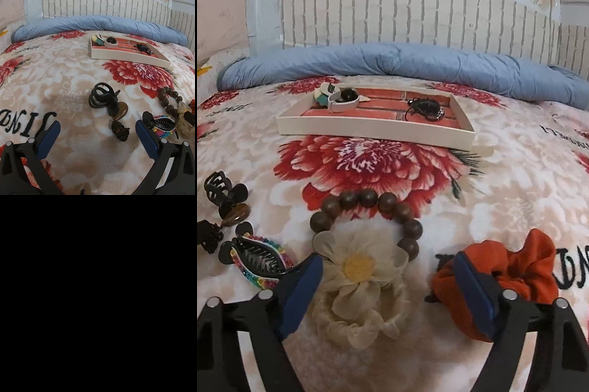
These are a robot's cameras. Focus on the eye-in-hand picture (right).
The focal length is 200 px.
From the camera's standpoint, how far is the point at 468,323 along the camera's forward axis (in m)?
0.097

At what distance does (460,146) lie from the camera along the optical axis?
294 millimetres

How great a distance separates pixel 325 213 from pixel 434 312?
0.395 ft

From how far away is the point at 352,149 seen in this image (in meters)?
0.271

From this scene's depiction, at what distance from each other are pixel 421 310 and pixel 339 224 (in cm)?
10.4

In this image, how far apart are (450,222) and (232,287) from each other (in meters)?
0.212

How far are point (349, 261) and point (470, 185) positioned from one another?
0.177 m

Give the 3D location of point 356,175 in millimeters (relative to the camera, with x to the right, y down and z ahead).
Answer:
(-43, -24, 236)

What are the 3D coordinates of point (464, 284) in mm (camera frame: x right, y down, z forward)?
(37, 46, 93)

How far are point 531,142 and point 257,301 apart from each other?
48.3cm

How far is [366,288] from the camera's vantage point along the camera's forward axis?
4.38 inches

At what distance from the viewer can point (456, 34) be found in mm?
860

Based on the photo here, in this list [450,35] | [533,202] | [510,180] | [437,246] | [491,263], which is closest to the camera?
[491,263]

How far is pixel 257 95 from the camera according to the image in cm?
57.2

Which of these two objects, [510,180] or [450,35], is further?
[450,35]

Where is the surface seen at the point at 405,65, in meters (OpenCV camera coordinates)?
(0.053, -0.512, 0.679)

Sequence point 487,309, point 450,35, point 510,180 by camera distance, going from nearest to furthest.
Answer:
point 487,309
point 510,180
point 450,35

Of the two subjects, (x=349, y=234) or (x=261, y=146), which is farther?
(x=261, y=146)

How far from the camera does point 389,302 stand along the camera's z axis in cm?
12.1

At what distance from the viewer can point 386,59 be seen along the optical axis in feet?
2.207

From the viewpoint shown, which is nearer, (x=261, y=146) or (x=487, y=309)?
(x=487, y=309)

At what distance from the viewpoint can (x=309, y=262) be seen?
0.094 metres

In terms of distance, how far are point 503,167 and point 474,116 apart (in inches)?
8.16
